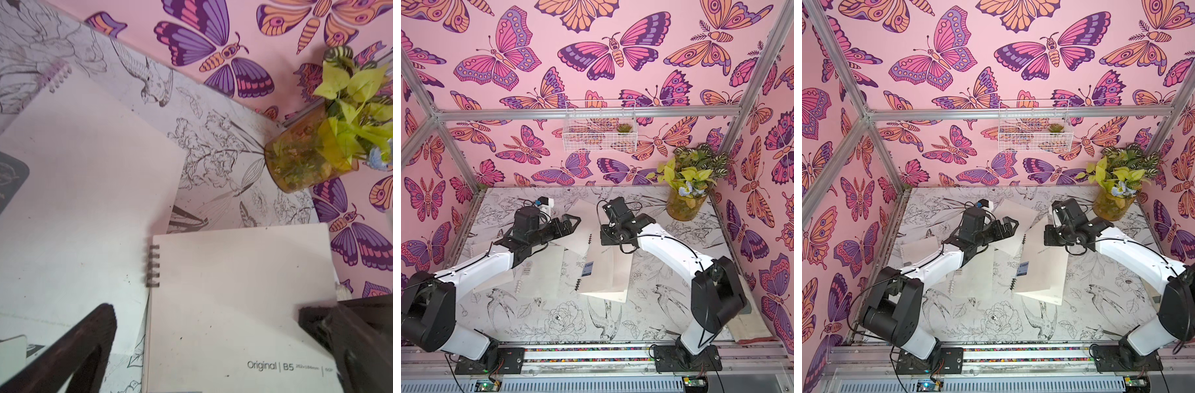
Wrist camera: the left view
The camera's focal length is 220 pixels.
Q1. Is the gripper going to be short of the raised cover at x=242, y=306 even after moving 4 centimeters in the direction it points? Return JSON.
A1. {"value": true}

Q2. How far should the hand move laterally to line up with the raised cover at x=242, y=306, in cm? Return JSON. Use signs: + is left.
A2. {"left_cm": -1.8}

